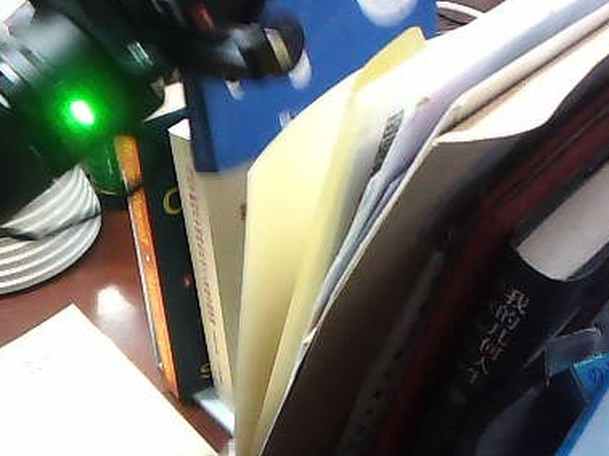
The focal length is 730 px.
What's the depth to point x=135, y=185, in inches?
15.5 in.
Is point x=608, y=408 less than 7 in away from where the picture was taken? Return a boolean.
False
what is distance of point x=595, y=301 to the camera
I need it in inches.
12.9 in.
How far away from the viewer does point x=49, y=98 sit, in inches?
10.1 in.
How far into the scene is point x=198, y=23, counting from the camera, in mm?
252 mm.
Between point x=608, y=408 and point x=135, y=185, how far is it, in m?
0.250 m.
